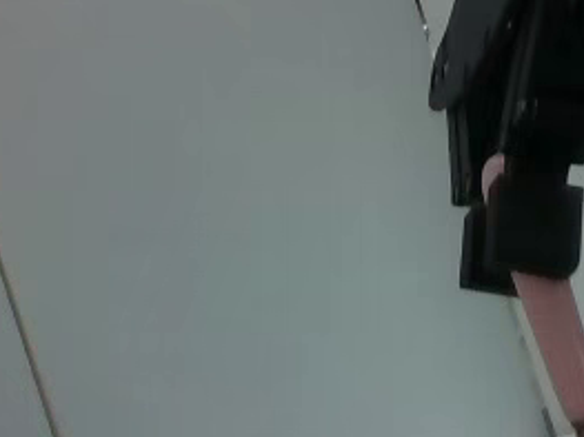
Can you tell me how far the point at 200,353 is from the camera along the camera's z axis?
2.363ft

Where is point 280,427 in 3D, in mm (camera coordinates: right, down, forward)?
(-6, 117, 751)

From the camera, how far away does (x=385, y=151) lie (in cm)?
88.6

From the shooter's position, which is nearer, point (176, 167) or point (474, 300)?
point (176, 167)

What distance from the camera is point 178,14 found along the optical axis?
0.77 meters

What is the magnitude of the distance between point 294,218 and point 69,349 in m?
0.20

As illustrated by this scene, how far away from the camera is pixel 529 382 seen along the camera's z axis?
37.05 inches

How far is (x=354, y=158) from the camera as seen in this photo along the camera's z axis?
0.86m

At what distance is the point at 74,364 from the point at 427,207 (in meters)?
0.33

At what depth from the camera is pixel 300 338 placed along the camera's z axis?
0.78 meters

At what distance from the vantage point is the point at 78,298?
26.28 inches

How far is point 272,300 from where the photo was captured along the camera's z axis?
0.77 m

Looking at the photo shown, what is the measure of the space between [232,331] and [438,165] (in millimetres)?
249

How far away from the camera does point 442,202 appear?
36.19 inches

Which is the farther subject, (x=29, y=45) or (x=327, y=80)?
(x=327, y=80)

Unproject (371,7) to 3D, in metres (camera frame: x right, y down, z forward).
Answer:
(0.053, -0.140, 0.912)

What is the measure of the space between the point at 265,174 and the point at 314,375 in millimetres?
122

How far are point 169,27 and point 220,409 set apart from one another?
21.7cm

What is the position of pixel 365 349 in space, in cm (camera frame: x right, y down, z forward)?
(4.5, 8.0, 82.2)

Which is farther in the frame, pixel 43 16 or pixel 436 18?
pixel 436 18

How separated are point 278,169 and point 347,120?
81 millimetres
